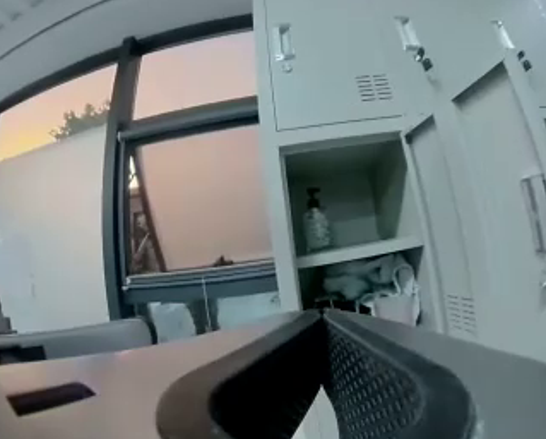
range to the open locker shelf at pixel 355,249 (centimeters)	48
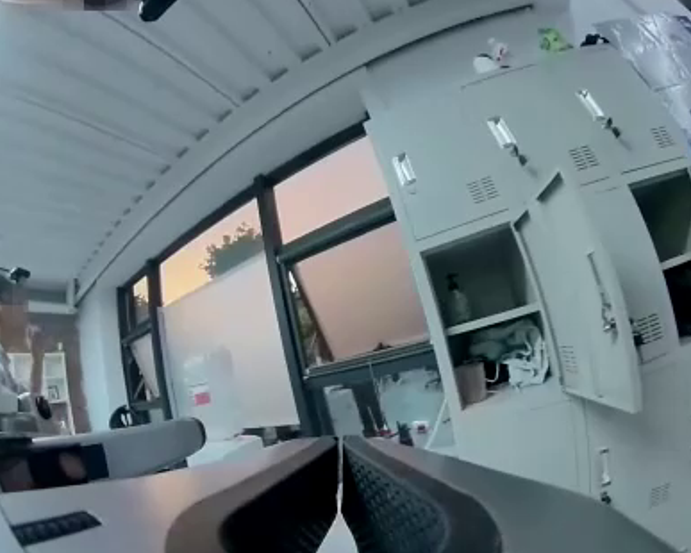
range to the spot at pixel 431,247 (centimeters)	69
